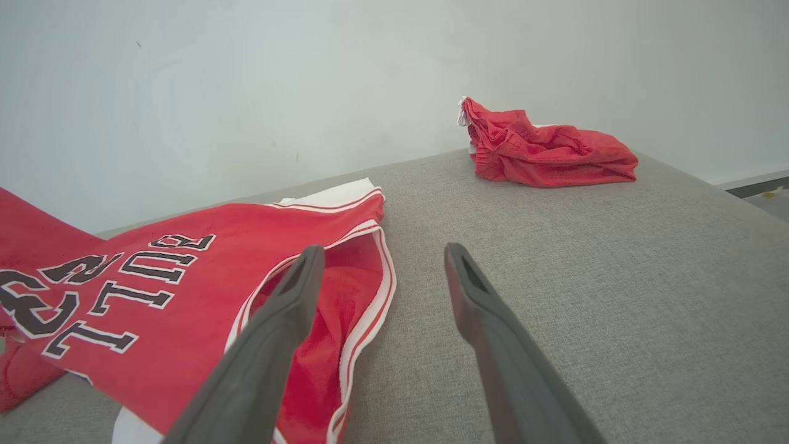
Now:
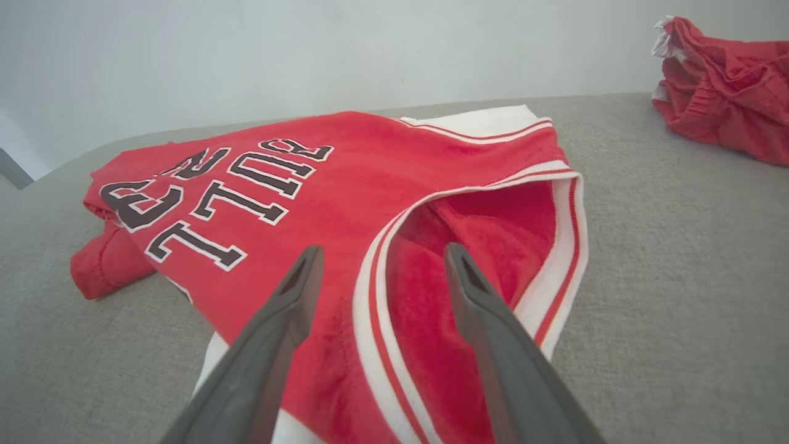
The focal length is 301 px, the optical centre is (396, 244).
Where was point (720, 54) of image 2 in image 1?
[485, 123]
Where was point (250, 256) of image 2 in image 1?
[141, 337]
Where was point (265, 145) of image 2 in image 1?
[154, 244]
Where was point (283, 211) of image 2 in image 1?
[170, 295]
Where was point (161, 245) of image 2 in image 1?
[60, 344]
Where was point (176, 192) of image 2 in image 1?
[72, 297]
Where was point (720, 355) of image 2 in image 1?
hidden
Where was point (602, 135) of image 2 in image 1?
[431, 188]
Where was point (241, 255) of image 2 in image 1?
[134, 338]
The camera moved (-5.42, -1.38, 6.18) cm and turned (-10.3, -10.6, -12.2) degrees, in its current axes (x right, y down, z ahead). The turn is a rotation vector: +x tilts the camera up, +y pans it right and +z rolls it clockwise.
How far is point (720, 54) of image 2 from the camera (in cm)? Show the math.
Same point in image 1: (485, 123)
Lens distortion: too large to triangulate
Depth ~ 19.3 cm
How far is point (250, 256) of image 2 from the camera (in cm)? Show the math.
Same point in image 1: (141, 337)
Lens distortion: too large to triangulate
Depth ~ 16.4 cm
